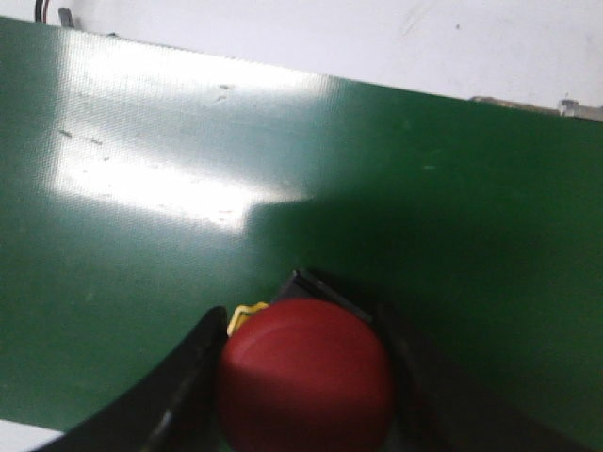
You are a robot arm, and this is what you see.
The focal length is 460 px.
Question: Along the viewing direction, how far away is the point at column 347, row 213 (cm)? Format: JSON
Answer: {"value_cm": 17.3}

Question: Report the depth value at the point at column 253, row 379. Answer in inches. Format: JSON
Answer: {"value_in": 3.4}

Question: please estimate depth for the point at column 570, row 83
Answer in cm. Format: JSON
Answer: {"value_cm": 24.4}

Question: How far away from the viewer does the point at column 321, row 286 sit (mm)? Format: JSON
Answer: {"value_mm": 153}

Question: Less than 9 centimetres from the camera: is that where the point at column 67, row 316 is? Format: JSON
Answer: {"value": false}

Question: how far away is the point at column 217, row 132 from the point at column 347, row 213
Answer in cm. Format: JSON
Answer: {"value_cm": 5.7}

